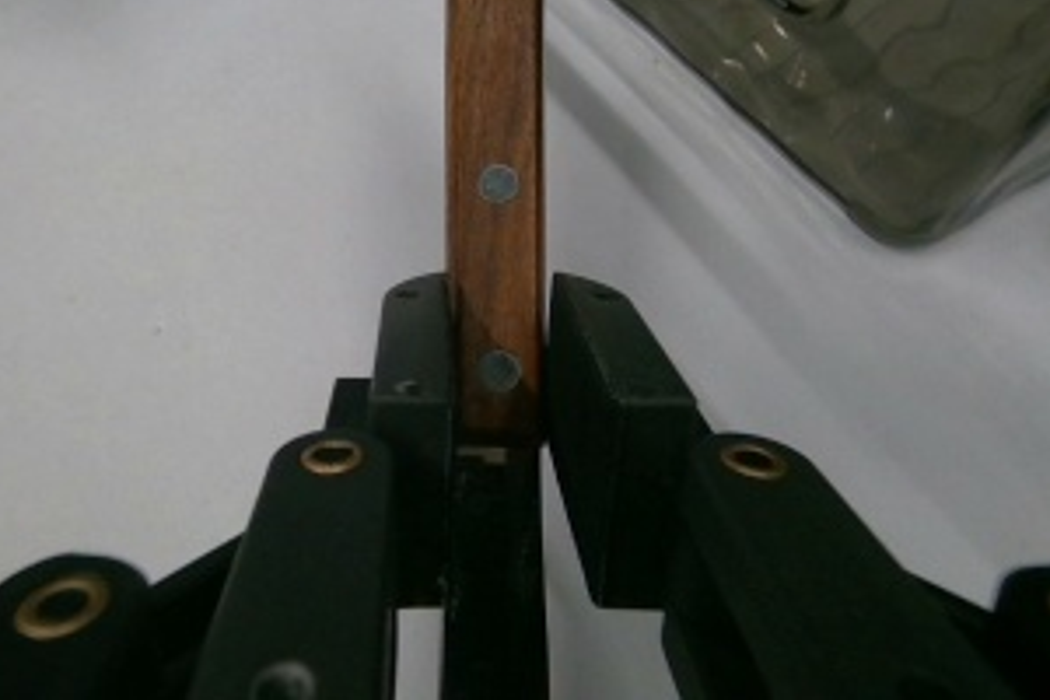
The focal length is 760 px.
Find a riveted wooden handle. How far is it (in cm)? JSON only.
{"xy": [491, 85], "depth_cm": 9.7}
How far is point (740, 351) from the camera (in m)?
0.137
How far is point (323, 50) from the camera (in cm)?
19.1
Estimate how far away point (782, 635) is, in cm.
4.9
